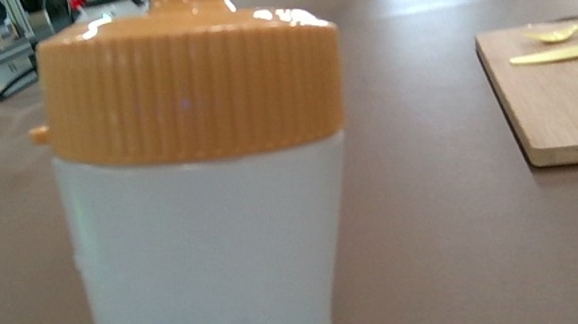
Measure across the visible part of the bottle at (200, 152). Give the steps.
Physical span ≈ 4.3 cm
Edges: (54, 156), (342, 149)
Span in pixels = √((342 - 54)² + (156 - 149)²) = 288 px
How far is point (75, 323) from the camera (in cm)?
33.8
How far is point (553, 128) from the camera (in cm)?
39.8
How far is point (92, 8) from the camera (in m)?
1.088
